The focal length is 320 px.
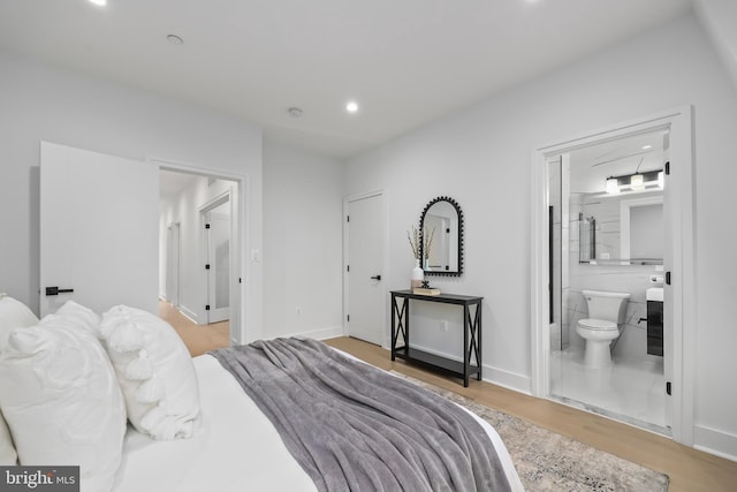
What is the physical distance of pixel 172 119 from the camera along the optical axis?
9.88ft

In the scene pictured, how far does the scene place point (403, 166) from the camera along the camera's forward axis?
3.92 metres

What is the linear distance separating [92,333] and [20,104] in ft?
8.08

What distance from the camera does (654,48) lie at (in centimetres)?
210

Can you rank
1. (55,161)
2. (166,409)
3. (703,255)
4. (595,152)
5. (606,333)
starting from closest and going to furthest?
(166,409) < (703,255) < (55,161) < (606,333) < (595,152)

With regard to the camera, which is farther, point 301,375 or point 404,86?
point 404,86

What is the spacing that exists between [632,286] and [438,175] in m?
2.64

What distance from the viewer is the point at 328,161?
4.70 m

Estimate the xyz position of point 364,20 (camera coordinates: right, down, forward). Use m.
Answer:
(-0.03, -1.45, 2.04)

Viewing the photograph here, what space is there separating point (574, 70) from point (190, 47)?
2.89 metres

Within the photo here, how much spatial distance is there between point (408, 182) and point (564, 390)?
2628 millimetres

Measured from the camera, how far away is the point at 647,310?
11.1ft

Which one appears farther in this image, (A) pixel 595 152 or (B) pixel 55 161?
(A) pixel 595 152

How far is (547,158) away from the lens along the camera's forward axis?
268 centimetres

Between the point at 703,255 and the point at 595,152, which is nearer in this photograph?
the point at 703,255

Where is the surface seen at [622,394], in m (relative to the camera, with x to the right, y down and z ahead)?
(2.16, 1.26, 2.70)

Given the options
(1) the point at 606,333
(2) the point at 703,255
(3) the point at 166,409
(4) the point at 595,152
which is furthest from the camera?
(4) the point at 595,152

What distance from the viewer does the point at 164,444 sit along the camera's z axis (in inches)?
40.1

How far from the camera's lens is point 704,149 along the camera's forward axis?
6.34ft

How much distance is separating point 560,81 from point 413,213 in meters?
1.85

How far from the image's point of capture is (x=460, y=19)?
203 centimetres

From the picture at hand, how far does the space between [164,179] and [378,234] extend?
4.24 metres

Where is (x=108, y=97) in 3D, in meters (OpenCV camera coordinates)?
(-2.22, -1.27, 2.71)
